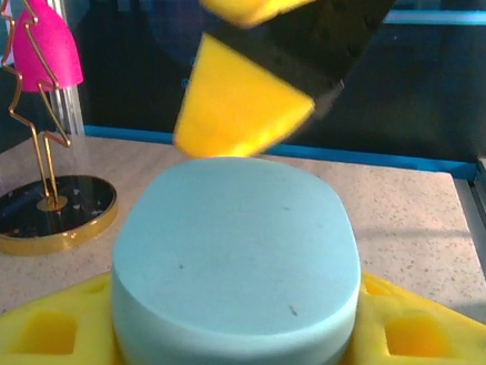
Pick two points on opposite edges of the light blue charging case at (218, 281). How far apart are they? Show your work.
Real size: about 3.5 cm
Edges: (112, 281), (358, 281)
Size in pixels = 358 - 112 = 246 px
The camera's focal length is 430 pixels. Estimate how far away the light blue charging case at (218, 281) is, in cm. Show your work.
Depth = focal length * real size / size in pixels = 430 * 3.5 / 246 = 6.1 cm
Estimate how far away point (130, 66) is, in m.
0.785
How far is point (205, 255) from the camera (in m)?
0.063
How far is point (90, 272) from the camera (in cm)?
43.5
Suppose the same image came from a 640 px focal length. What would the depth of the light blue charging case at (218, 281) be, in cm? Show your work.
Depth = focal length * real size / size in pixels = 640 * 3.5 / 246 = 9.1 cm
